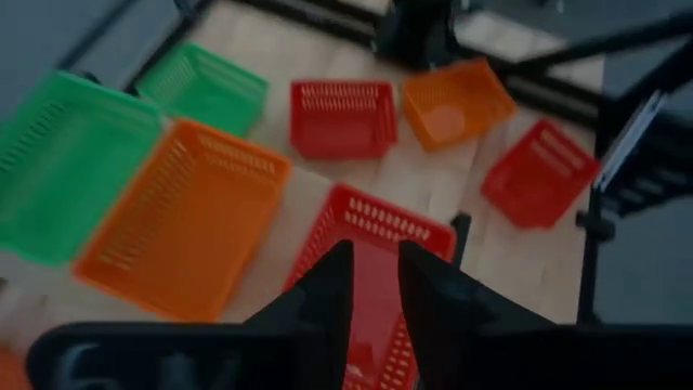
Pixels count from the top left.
If the image were rotated by four quarter turns, would the orange basket at pixel (458, 102) sit on the right or left?
A) right
B) left
A
If the orange basket at pixel (458, 102) had to be moved to sit on the centre marker, should it go right or left?
A) right
B) left
B
